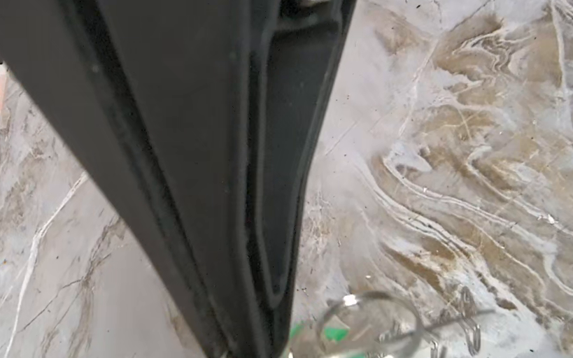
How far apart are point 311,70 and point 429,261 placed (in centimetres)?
22.7

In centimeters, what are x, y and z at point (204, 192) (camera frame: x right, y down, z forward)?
(-1.2, 0.2, 6.6)

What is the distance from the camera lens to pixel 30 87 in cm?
6.5

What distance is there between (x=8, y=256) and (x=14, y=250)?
0.46 inches

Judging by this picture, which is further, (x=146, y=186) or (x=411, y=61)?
(x=411, y=61)

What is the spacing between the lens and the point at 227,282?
0.247ft

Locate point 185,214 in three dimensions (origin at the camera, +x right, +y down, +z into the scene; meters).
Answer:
(-0.016, 0.005, 0.069)

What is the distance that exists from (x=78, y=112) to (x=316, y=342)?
28.1 cm

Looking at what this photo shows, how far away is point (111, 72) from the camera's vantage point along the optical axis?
6.2 cm

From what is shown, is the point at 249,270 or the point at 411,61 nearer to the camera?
the point at 249,270

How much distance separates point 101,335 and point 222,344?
0.369 metres

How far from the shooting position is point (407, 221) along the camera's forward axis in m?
0.311

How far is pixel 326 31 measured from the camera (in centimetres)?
9.4

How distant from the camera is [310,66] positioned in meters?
0.097

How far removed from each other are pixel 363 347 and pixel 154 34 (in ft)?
0.924

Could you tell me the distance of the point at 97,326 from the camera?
411mm

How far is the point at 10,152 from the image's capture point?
0.551 m

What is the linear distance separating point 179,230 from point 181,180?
0.49 inches

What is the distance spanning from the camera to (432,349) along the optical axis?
289 mm

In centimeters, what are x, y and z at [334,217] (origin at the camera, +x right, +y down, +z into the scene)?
(3.0, 2.4, 33.4)
